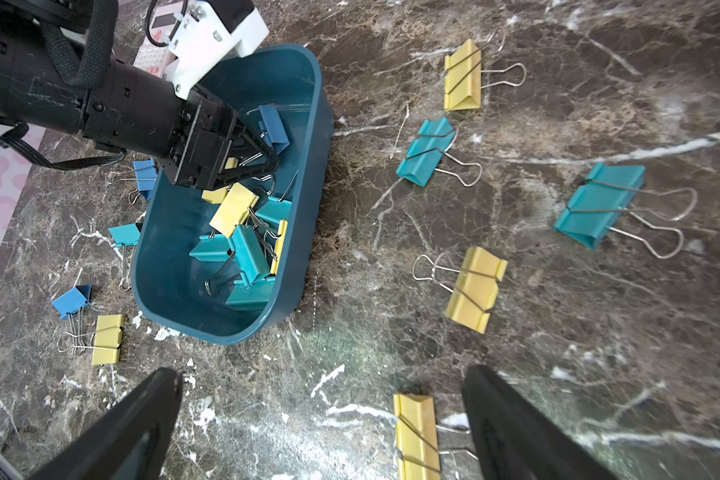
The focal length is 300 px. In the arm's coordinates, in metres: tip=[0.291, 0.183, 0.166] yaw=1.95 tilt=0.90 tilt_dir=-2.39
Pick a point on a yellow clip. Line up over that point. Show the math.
Yellow clip: pixel (414, 436)
Where the gripper would land: (402, 356)
Gap right in the image ≈ 0.006 m
Gap up in the image ≈ -0.044 m
Image right, in the arm's axes = (cos(yaw), sin(yaw)) = (cos(1.95), sin(1.95)) = (-0.370, 0.929)
Image up, in the arm's axes = (-sin(yaw), cos(yaw)) = (-0.929, -0.370)
Move = gap right × image right + gap up × image up = 0.006 × (-0.370, 0.929) + (-0.044) × (-0.929, -0.370) = (0.039, 0.022) m
New position = tip + move = (0.291, 0.183) + (0.039, 0.022) = (0.330, 0.205) m
Distance to move = √(0.039² + 0.022²) = 0.045 m
Lined up already (within 0.02 m)? 0.045 ≥ 0.02, so no
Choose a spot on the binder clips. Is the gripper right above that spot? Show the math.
Binder clips: pixel (245, 234)
Where the gripper would land: (402, 356)
Gap right in the image ≈ -0.130 m
Gap up in the image ≈ 0.096 m
Image right, in the arm's axes = (cos(yaw), sin(yaw)) = (cos(1.95), sin(1.95)) = (-0.370, 0.929)
Image up, in the arm's axes = (-sin(yaw), cos(yaw)) = (-0.929, -0.370)
Move = gap right × image right + gap up × image up = -0.130 × (-0.370, 0.929) + 0.096 × (-0.929, -0.370) = (-0.041, -0.156) m
New position = tip + move = (0.291, 0.183) + (-0.041, -0.156) = (0.250, 0.027) m
Distance to move = √((-0.041)² + (-0.156)²) = 0.161 m
Lined up (within 0.02 m)? 0.161 ≥ 0.02, so no
